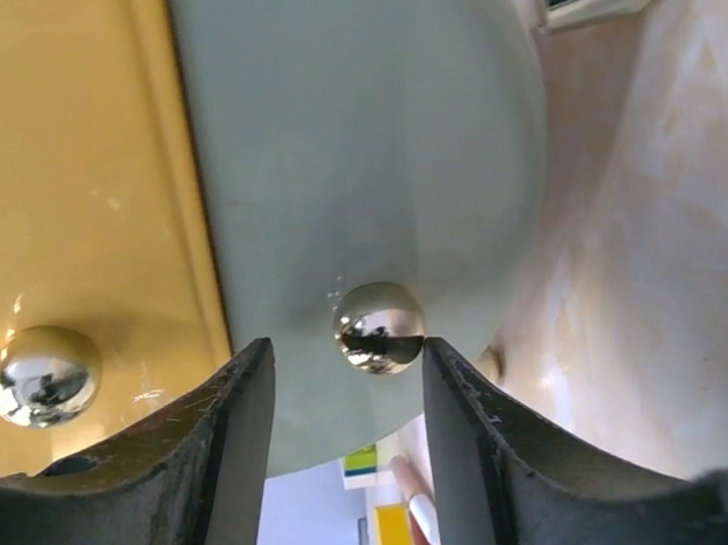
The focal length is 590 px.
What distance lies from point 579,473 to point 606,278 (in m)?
0.09

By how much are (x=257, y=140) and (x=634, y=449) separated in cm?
11.5

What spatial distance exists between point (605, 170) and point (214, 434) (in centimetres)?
11.1

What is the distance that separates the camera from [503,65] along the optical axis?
10.7cm

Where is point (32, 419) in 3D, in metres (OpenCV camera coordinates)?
(-0.074, 0.033, 0.131)

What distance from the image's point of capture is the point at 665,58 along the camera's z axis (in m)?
0.12

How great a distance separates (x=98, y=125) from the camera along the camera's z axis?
0.10m

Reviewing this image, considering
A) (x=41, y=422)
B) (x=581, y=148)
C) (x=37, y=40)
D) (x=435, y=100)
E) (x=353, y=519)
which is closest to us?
(x=37, y=40)

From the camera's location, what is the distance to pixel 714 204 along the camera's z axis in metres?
0.11

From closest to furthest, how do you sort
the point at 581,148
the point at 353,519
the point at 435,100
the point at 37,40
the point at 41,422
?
the point at 37,40, the point at 435,100, the point at 41,422, the point at 581,148, the point at 353,519

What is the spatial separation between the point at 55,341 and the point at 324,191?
6.9 cm

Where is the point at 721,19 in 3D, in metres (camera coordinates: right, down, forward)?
(0.064, -0.045, 0.104)

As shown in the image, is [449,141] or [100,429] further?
[100,429]

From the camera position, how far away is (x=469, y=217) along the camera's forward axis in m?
0.13

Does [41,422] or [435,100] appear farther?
[41,422]

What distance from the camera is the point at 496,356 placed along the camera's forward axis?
231 millimetres

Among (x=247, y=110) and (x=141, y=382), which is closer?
(x=247, y=110)

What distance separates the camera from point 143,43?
90mm

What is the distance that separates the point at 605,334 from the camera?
0.15m

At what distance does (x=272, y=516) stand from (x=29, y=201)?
73.0cm

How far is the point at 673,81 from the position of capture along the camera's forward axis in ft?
0.38

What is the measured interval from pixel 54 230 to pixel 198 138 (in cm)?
3.5

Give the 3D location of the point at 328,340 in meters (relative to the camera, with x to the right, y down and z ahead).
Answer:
(-0.009, 0.018, 0.157)
